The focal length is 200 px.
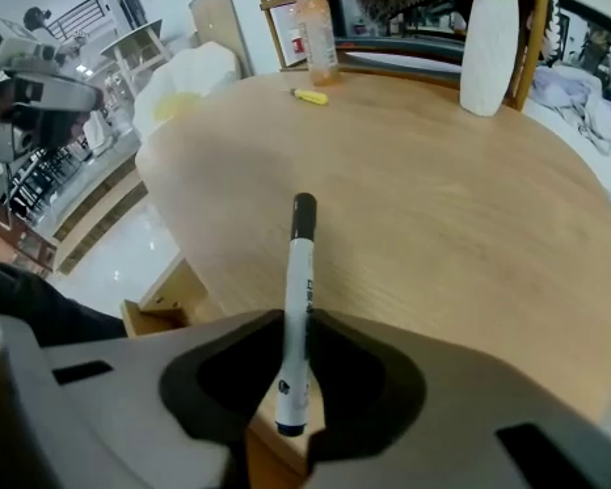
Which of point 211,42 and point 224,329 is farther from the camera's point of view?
point 211,42

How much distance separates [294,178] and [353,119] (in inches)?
5.60

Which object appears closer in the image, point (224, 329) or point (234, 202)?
point (224, 329)

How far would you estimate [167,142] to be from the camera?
0.374 m

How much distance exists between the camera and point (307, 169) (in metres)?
0.215

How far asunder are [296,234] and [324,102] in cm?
28.7

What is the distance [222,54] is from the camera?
2.801 ft

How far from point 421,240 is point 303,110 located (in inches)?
11.38

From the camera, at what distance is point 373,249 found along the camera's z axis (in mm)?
154

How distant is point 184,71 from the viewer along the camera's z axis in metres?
0.963

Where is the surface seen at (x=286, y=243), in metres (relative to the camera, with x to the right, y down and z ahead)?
(-0.017, -0.001, 0.173)

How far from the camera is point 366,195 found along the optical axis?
180 mm

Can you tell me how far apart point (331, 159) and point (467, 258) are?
0.170 meters

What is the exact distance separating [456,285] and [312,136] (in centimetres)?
23.7

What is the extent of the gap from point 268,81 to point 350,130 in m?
0.404

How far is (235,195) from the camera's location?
0.716 ft

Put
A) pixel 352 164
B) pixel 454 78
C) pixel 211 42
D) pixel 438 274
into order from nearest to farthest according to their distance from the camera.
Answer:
pixel 438 274
pixel 352 164
pixel 454 78
pixel 211 42

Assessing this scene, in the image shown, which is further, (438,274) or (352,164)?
(352,164)

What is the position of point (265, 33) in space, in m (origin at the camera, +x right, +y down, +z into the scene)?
(-0.203, -1.074, 0.674)

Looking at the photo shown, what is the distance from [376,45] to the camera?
2.141 ft

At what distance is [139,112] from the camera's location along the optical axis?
977 millimetres

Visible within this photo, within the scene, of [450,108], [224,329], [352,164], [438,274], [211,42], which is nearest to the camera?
[224,329]

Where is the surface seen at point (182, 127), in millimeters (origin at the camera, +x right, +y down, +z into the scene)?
(-311, -286, 397)
